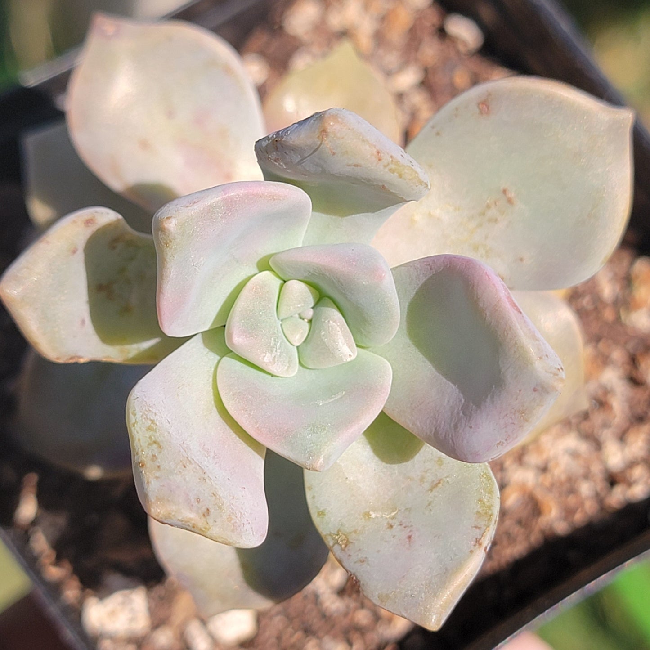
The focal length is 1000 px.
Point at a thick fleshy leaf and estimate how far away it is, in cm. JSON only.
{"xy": [519, 184], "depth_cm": 8.1}
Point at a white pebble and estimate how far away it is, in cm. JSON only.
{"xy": [118, 614], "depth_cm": 10.7}
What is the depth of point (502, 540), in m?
0.11
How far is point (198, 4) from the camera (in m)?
0.12
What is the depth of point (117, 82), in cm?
8.8
